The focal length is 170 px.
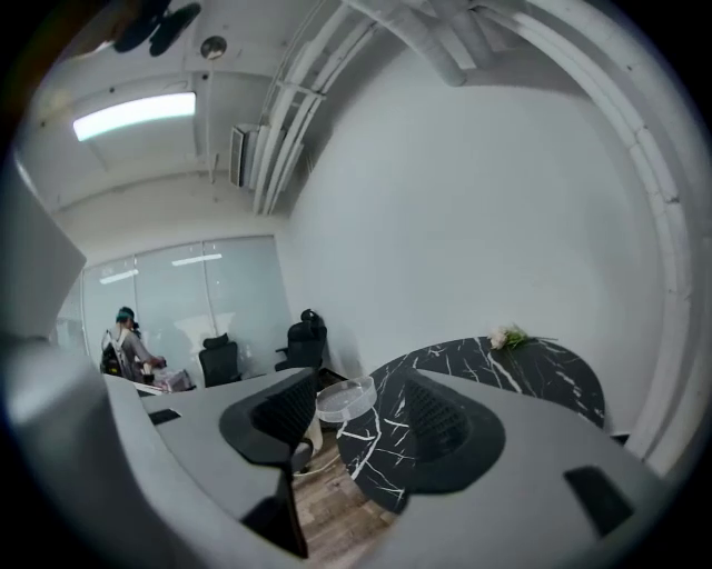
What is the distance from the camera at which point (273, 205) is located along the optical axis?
2.434 m

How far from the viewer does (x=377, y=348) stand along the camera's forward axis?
1.439m

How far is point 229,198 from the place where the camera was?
2263 millimetres

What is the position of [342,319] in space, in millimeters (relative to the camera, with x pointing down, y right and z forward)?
(354, -192, 1835)

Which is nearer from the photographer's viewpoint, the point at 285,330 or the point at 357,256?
the point at 357,256

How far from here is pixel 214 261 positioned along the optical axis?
6.672 ft

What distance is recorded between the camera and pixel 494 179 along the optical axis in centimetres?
57.6

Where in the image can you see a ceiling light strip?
(134, 115)

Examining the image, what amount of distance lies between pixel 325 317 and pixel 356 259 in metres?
1.040

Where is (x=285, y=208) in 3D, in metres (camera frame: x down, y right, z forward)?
(-1.462, -1.367, 2.801)

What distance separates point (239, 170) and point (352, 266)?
2.019 metres

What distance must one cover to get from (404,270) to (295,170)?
100.24 inches

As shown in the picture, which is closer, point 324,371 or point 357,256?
point 357,256

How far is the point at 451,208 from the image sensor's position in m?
0.773

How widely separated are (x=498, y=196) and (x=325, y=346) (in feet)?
8.127

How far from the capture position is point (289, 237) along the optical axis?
277.2 cm

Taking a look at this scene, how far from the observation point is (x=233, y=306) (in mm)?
2082

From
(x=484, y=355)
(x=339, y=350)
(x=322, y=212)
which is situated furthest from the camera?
(x=339, y=350)
